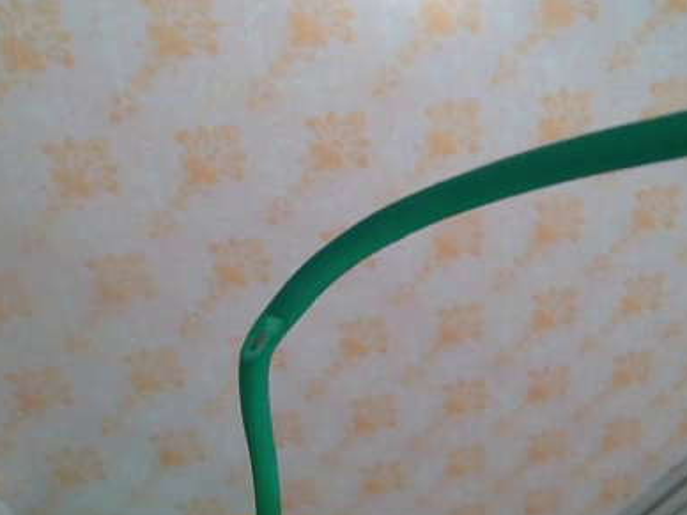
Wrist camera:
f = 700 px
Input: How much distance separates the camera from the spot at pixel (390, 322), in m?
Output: 0.628m
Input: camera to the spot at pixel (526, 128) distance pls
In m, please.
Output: 0.575m
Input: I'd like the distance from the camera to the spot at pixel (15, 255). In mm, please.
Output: 489mm
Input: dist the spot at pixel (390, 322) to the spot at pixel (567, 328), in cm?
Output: 18.8cm
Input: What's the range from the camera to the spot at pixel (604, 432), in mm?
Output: 793mm
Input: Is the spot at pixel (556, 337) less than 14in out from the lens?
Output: No
